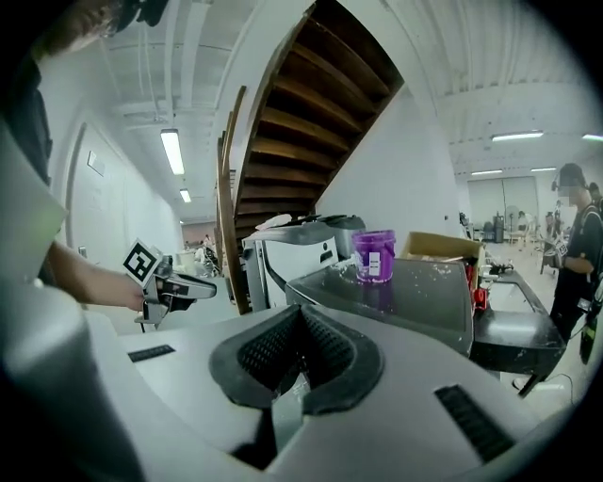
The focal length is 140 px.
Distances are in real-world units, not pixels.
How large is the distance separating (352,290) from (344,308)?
0.348 ft

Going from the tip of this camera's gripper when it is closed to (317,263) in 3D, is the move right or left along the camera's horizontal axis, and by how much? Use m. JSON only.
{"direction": "right", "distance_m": 0.094}

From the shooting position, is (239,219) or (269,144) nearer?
(269,144)

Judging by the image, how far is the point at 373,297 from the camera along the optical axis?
37.4 centimetres

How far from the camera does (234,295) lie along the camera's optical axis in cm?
164.2

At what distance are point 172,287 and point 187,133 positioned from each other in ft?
7.764

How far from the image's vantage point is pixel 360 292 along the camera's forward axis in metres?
0.417

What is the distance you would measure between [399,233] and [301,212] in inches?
56.56

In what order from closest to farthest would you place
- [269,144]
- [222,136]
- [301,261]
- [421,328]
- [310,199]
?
[421,328] < [301,261] < [269,144] < [222,136] < [310,199]

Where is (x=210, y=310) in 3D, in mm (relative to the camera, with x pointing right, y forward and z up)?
(-1345, 1740, -1056)

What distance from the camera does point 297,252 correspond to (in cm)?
79.4

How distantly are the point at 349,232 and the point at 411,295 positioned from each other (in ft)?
3.314

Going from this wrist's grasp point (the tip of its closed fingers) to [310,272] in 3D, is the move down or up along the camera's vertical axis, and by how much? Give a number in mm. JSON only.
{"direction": "down", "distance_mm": 147}

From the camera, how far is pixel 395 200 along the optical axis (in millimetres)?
1326

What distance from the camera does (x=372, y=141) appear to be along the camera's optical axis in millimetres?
1328

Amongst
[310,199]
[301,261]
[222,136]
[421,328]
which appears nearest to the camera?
[421,328]

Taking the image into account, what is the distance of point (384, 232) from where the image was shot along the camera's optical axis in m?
0.450

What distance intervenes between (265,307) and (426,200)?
5.657 ft

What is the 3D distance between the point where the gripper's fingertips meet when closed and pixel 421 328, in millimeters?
301

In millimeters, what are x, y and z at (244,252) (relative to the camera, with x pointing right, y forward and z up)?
(-433, 1014, -109)

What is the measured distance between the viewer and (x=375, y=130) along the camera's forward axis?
126.1 centimetres

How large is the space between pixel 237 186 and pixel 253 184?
0.792 feet

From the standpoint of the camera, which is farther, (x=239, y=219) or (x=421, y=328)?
(x=239, y=219)

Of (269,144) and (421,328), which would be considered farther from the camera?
(269,144)

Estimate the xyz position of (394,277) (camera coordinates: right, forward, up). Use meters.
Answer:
(0.344, 0.470, -0.147)

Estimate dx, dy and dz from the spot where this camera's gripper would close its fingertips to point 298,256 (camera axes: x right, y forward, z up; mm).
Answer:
(-17, 688, -51)

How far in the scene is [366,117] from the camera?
1236 millimetres
